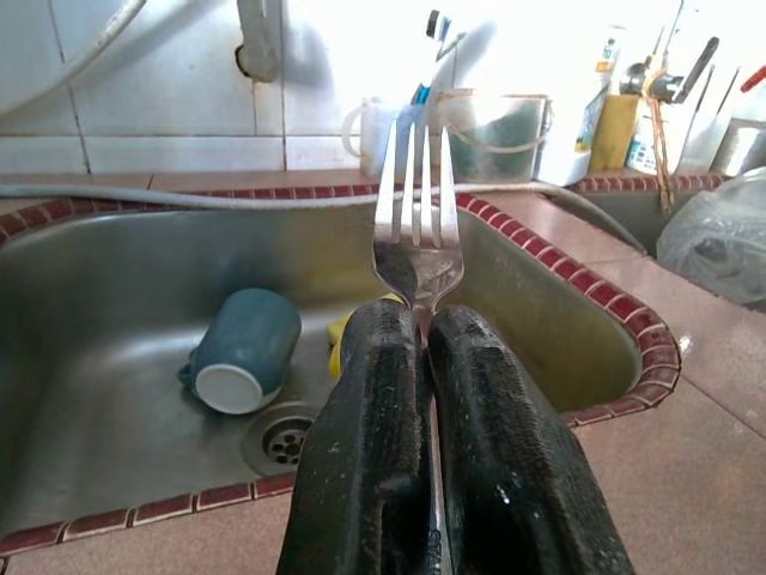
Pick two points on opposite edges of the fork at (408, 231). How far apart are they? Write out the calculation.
True size ≈ 2.3 cm
Opposite edges: (374, 231), (457, 231)
Apparent size = 457 - 374 = 83 px
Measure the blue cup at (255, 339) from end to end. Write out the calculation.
True size ≈ 11.0 cm
Opposite edges: (212, 406), (283, 298)
Apparent size = sqrt((283 - 212)^2 + (406 - 298)^2) = 129 px
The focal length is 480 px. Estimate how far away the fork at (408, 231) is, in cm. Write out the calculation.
Depth = focal length * true size / apparent size = 480 * 2.3 / 83 = 13.3 cm
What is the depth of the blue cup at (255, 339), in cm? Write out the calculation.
Depth = focal length * true size / apparent size = 480 * 11.0 / 129 = 40.9 cm
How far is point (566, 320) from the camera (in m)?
0.35
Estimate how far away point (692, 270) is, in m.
0.55
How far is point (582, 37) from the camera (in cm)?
47.2
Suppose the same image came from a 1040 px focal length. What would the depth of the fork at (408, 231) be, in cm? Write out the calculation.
Depth = focal length * true size / apparent size = 1040 * 2.3 / 83 = 28.8 cm
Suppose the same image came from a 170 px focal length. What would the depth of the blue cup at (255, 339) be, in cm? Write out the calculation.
Depth = focal length * true size / apparent size = 170 * 11.0 / 129 = 14.5 cm
